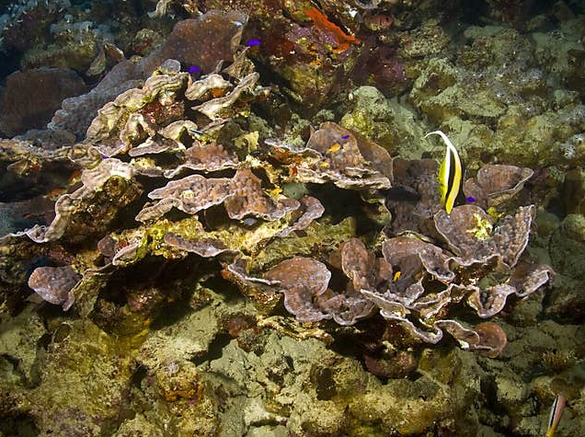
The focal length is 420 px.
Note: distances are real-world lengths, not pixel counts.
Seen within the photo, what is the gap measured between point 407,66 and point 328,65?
166 cm

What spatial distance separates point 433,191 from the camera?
4.15m

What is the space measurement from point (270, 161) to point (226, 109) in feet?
2.48

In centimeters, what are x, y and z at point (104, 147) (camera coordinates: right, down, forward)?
(-159, -60, 359)

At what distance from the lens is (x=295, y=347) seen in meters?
3.55

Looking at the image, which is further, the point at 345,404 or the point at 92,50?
the point at 92,50

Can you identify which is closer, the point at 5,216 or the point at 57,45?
the point at 5,216

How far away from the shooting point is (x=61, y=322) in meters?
3.50

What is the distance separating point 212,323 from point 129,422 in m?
0.98

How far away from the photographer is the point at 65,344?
334 centimetres

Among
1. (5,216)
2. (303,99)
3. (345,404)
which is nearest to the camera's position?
(345,404)

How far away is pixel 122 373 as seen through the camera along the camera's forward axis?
3390 millimetres

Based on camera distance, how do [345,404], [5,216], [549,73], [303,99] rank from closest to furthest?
[345,404] < [5,216] < [303,99] < [549,73]

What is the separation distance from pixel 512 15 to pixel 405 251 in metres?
4.90

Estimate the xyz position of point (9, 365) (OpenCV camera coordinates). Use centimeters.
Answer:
(-240, 125, 350)

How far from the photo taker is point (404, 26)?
605cm

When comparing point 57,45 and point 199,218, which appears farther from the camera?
point 57,45

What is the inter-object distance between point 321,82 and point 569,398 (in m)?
3.84

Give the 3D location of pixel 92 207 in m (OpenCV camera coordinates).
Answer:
(-1.50, -0.08, 3.15)

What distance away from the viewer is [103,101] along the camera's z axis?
4.53m

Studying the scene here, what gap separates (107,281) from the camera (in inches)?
130

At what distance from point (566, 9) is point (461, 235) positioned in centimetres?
500

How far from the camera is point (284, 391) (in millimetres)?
3383
